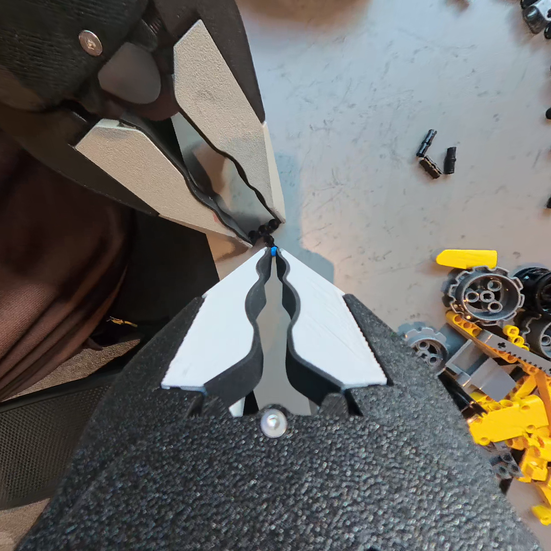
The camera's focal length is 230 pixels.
Prompt: Which is further into the scene, the surface at (508, 62) or the surface at (160, 65)?
Response: surface at (508, 62)

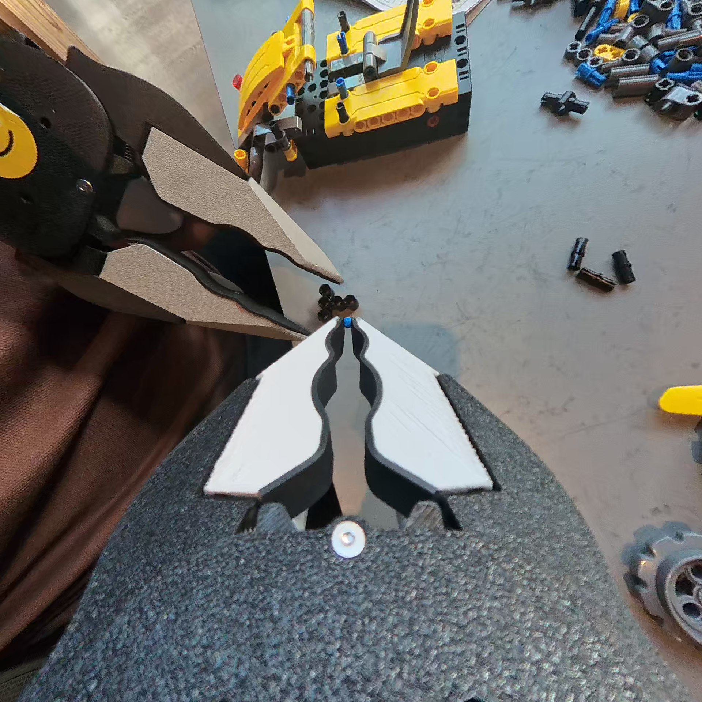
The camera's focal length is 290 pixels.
Prompt: Which is further into the scene, the surface at (418, 619) or the surface at (373, 270)?
Response: surface at (373, 270)

